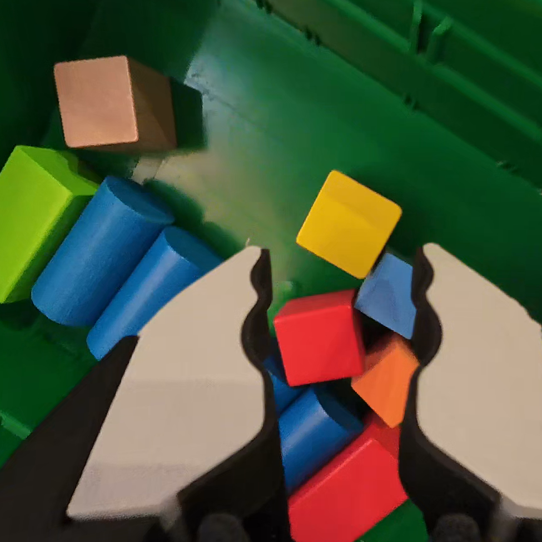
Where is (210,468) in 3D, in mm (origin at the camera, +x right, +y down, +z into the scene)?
(-8, 29, 67)

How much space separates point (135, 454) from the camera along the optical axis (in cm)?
7.1

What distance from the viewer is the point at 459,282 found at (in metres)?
0.101

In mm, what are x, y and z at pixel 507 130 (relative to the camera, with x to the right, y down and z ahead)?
(76, -45, 133)

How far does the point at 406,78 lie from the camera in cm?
15.3

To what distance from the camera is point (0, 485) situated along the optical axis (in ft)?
0.230

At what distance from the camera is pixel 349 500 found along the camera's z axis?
0.589ft

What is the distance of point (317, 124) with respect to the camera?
18.8cm

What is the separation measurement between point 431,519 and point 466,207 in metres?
0.135

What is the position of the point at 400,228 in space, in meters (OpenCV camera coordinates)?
(0.057, -0.018, 0.185)

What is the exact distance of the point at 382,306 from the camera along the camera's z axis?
0.166m

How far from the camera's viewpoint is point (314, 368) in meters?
0.172

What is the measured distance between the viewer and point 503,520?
5.6cm
